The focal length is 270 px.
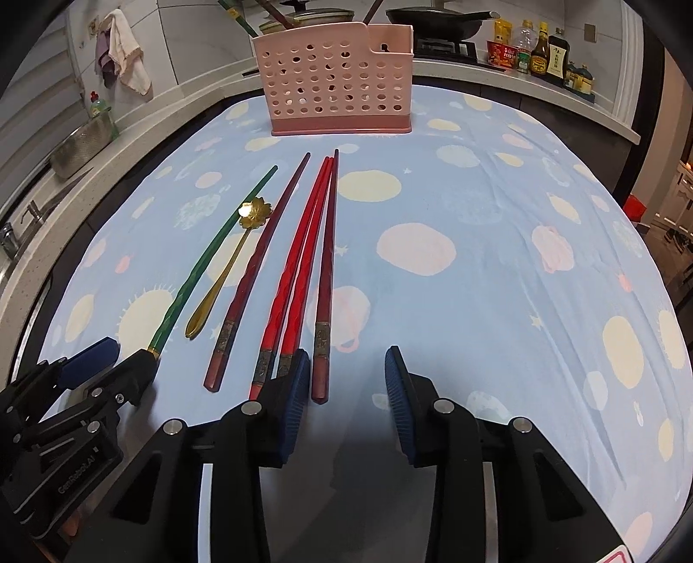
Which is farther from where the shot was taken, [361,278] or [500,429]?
[361,278]

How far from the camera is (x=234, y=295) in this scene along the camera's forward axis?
15.4cm

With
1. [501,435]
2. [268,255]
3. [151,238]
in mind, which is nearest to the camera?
[501,435]

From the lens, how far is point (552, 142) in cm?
28.7

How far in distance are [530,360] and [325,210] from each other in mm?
168

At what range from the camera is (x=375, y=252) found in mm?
164

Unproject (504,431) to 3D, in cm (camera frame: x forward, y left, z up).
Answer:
(6.4, -4.8, -4.3)

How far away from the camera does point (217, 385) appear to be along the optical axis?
120 millimetres

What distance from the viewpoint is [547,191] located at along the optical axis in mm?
200

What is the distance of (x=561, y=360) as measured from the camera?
10.9 centimetres

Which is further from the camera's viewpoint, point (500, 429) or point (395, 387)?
point (395, 387)

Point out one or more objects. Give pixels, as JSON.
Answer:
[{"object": "dark wok", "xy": [433, 17]}, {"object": "sink", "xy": [17, 225]}]

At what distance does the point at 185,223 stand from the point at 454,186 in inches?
9.40

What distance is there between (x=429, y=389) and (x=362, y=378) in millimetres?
41

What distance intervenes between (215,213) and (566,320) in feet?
0.907

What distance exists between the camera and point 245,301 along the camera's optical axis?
150mm

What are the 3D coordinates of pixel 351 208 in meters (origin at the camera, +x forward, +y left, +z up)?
(0.193, -0.002, 0.062)

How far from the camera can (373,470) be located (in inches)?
3.69
